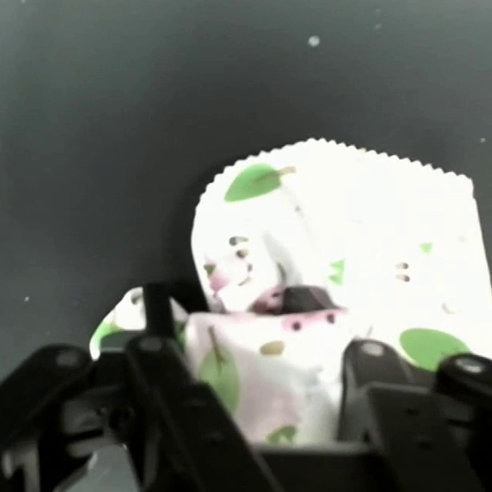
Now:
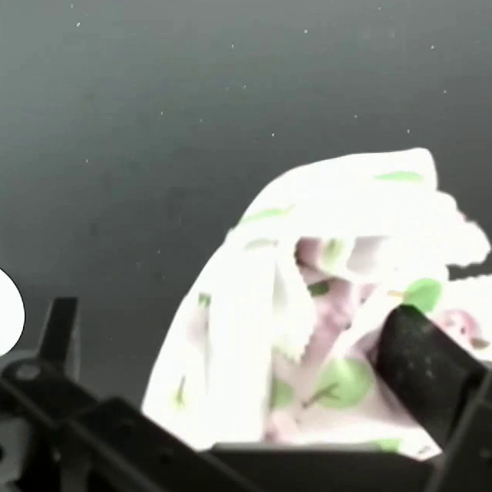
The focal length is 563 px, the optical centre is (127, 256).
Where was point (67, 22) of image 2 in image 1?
out of view
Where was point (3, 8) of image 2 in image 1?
out of view
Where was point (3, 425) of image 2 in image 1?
on the gripper
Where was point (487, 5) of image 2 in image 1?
out of view
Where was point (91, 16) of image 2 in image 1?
out of view
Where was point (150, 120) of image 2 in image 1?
out of view
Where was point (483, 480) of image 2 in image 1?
on the gripper
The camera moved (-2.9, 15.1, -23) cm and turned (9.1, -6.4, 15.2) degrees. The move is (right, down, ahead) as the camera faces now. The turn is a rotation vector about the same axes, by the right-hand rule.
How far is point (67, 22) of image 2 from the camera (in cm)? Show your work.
Same point in image 1: out of view, so can't triangulate
Depth ≈ 39.7 cm
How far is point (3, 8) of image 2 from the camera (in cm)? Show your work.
Same point in image 1: out of view, so can't triangulate
Depth ≈ 39.8 cm
